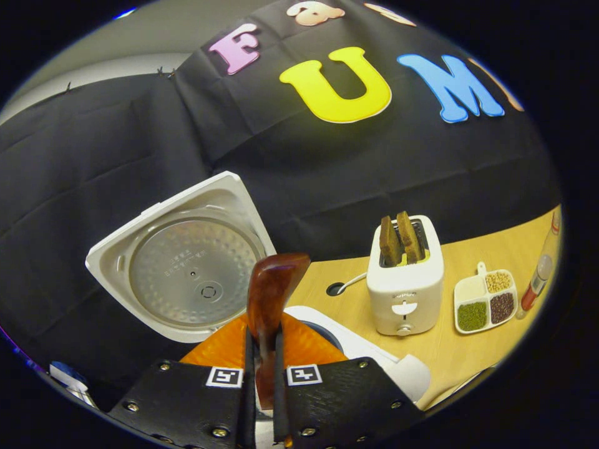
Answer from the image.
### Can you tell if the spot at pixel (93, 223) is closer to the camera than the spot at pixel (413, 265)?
No.

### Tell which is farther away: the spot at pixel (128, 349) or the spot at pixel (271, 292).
The spot at pixel (128, 349).

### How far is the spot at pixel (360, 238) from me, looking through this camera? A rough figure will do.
77 centimetres.

